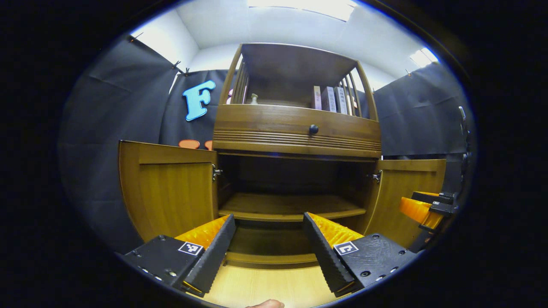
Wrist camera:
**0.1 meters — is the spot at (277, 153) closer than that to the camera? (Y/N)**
N

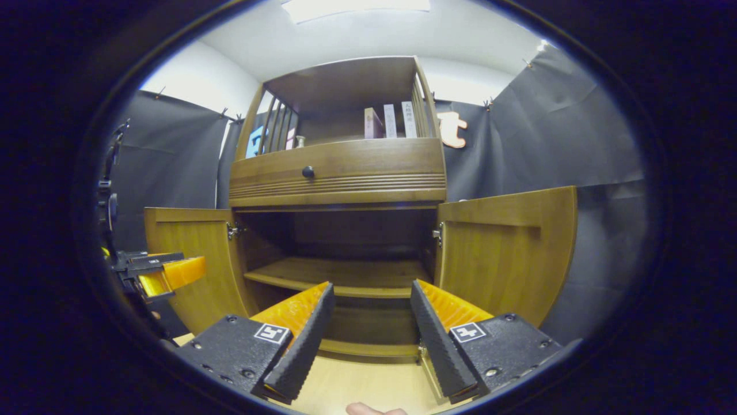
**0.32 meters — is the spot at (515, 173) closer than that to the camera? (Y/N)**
N

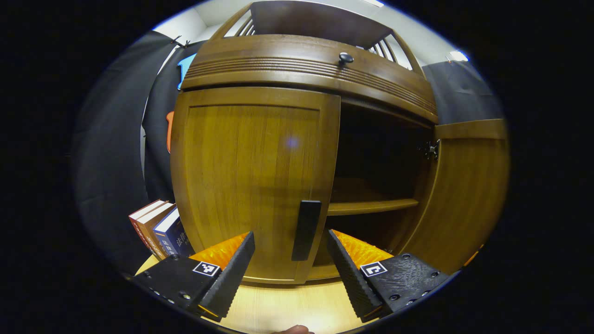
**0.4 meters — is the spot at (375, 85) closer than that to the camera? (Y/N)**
Y

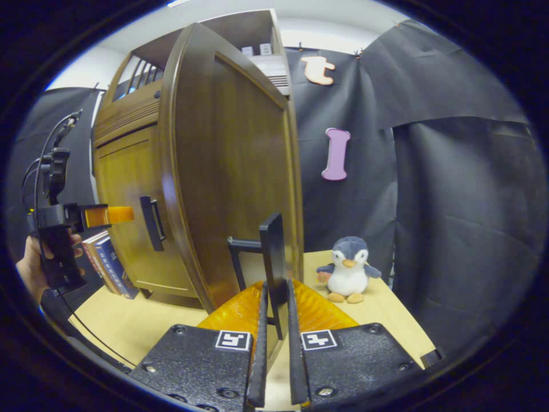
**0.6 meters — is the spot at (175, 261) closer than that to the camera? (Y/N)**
Y

